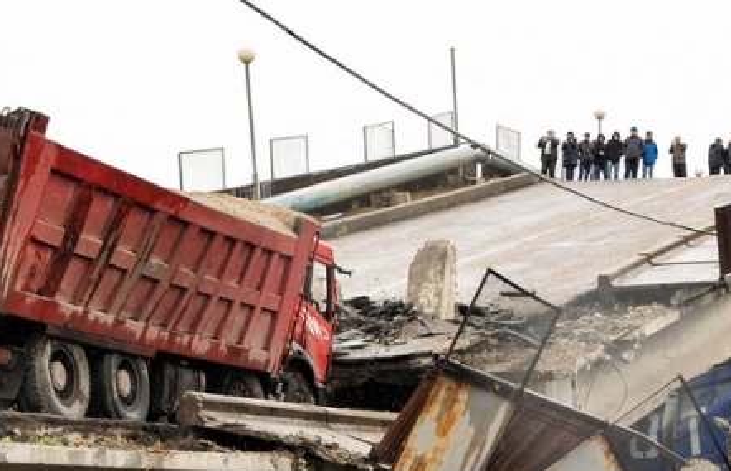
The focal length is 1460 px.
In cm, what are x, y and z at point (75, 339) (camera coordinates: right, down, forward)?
(-247, 89, 1236)

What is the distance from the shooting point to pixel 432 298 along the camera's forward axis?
68.0ft

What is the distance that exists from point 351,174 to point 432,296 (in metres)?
22.6

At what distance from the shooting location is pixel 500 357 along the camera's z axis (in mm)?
16289

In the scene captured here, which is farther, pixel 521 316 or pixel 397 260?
pixel 397 260

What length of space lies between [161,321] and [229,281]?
1.13 meters

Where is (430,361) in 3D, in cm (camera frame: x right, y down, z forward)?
(80, 153, 1786)

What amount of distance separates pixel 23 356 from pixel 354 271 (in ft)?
52.9

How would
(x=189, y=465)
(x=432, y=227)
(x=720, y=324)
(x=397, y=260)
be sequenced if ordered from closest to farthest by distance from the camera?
(x=189, y=465), (x=720, y=324), (x=397, y=260), (x=432, y=227)

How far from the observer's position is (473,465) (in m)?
11.0

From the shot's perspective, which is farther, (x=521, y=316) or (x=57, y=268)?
(x=521, y=316)

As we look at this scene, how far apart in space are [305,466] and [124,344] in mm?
3157

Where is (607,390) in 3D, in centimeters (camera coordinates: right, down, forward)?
(291, 187, 1763)

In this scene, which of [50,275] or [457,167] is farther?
[457,167]

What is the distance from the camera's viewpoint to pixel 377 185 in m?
38.3

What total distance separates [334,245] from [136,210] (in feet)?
67.4

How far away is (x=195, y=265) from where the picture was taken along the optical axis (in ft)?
45.2

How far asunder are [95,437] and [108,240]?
12.8 feet

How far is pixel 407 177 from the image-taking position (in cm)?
3921

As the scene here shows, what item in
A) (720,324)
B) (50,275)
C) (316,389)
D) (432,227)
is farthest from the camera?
(432,227)

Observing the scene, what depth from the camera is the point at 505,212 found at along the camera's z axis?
3697 cm

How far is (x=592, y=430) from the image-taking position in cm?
1124

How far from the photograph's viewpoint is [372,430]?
13.9 meters
